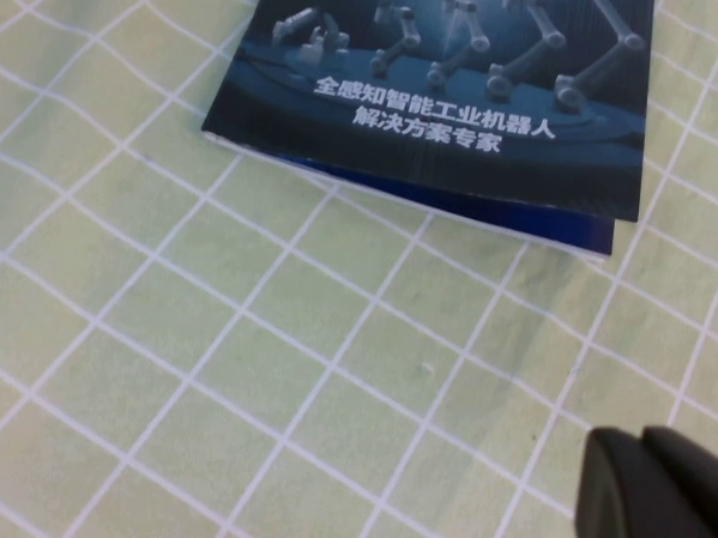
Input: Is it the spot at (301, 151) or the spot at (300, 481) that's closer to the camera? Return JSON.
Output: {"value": "spot at (300, 481)"}
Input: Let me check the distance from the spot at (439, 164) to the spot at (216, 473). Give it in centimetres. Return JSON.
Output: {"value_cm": 18.7}
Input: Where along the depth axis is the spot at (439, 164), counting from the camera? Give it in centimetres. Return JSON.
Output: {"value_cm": 37.5}
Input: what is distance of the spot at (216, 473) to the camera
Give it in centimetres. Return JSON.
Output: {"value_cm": 30.1}
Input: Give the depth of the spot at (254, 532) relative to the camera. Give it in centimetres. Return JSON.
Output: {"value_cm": 29.4}
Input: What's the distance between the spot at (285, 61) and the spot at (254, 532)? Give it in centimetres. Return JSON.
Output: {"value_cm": 23.9}
